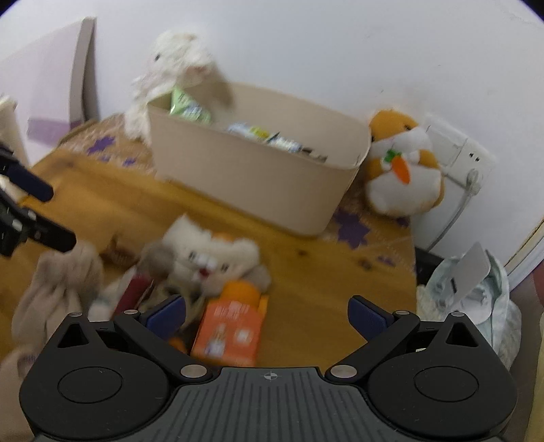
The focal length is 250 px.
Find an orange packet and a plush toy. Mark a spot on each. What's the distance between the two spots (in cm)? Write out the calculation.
Orange packet: at (230, 326), depth ≈ 19.1 cm
Plush toy: at (210, 261), depth ≈ 22.9 cm
Gap in the image plane ≈ 5.4 cm
Depth gap = 22.9 − 19.1 = 3.8 cm
Straight-line distance = √(gap in the image plane² + depth gap²) = √(5.4² + 3.8²) = 6.6 cm
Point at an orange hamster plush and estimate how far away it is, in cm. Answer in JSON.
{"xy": [405, 166], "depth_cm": 33.0}
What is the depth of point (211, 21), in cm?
34.0
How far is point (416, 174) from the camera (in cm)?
32.7
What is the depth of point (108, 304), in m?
0.167
